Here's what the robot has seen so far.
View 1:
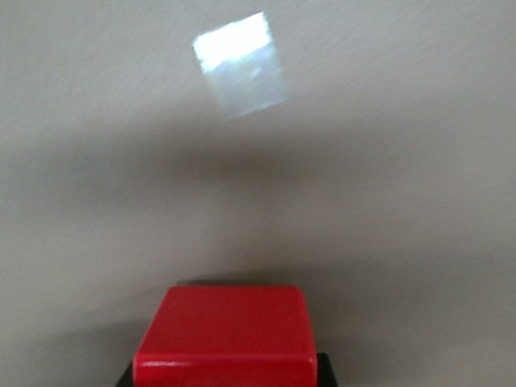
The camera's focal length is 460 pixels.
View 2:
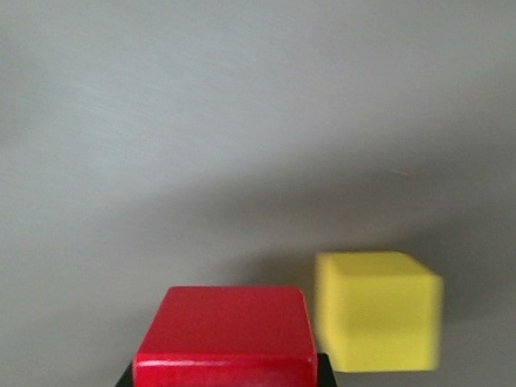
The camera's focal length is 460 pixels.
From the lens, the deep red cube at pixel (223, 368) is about 120 mm away.
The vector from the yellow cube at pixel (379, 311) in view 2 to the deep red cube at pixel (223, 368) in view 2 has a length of 104 mm.
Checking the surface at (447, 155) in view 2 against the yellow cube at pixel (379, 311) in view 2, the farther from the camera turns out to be the surface at (447, 155) in view 2.
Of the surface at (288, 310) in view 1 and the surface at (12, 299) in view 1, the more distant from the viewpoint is the surface at (12, 299) in view 1.
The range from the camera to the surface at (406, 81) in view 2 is 244 mm.
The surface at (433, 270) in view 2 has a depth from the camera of 260 mm.
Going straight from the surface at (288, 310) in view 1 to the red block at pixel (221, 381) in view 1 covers 34 mm.
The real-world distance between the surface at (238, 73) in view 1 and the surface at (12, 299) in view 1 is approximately 118 mm.
